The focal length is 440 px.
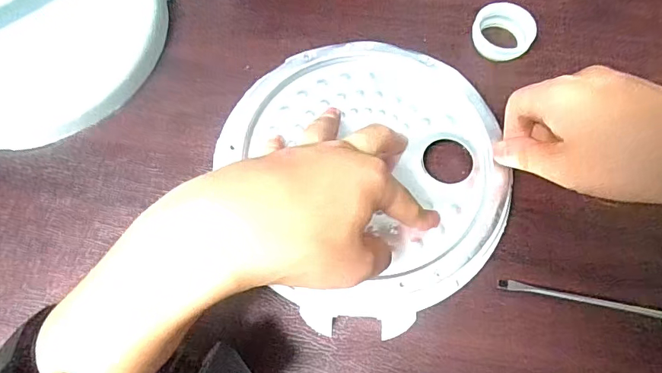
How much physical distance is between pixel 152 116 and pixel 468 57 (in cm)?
24.9

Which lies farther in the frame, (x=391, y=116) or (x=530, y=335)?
(x=391, y=116)

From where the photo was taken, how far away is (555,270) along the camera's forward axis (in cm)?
28.4

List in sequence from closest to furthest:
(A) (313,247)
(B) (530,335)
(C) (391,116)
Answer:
(A) (313,247)
(B) (530,335)
(C) (391,116)

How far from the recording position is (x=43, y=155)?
0.313m

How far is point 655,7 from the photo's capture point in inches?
14.63

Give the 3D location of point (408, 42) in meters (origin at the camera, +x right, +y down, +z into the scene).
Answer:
(0.062, -0.116, 0.355)

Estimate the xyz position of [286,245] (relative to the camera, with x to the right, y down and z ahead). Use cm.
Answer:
(-1.7, 2.3, 17.1)

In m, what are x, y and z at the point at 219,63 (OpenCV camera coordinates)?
(-0.088, -0.097, 0.348)

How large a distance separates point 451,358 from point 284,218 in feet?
0.517

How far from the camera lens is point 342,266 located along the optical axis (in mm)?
190

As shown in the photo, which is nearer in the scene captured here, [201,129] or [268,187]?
[268,187]

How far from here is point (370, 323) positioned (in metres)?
0.271

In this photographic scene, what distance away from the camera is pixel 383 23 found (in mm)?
358

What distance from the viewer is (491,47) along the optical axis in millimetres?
348

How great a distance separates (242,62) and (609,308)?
307 mm

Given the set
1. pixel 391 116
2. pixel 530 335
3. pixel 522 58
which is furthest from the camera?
pixel 522 58

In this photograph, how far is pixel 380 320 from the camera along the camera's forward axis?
271 mm

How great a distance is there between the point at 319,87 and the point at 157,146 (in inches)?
4.89

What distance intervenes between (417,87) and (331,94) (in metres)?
0.063

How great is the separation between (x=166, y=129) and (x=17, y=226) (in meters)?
0.116

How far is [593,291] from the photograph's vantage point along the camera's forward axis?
28.0 cm
